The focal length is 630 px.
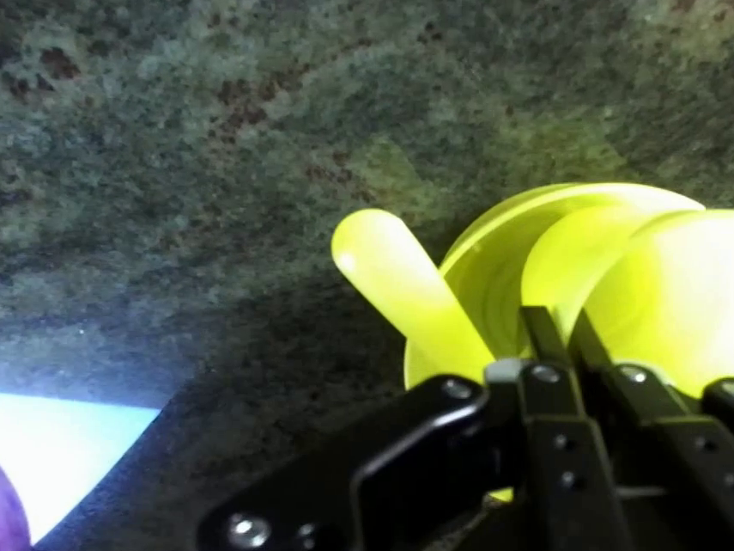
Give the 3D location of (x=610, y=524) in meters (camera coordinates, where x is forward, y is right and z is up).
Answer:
(0.075, 0.030, -0.031)

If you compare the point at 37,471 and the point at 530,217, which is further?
the point at 37,471

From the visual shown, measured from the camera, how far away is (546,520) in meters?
0.076

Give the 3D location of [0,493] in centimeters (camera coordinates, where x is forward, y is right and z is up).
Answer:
(28.1, -15.2, -9.2)

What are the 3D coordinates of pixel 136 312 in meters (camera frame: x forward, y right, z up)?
(0.246, -0.085, -0.014)

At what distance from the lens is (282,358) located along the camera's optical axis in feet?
0.828

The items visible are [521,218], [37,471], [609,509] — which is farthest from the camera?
[37,471]

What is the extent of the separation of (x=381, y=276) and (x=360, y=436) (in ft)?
0.240

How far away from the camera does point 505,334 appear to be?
0.673ft

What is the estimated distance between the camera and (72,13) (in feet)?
0.678

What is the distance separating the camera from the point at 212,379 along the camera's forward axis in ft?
0.843

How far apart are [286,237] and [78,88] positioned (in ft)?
0.264

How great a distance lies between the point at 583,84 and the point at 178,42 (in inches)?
5.23

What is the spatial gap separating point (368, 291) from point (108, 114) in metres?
0.110

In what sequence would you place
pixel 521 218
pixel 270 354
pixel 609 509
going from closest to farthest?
pixel 609 509 → pixel 521 218 → pixel 270 354

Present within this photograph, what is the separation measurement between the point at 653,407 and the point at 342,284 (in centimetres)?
14.5

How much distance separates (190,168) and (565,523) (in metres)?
0.184

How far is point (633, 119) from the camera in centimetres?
21.2

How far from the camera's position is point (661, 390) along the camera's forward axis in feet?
0.385

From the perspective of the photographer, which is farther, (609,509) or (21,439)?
(21,439)

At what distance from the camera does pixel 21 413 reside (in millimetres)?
265

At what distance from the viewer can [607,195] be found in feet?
0.627
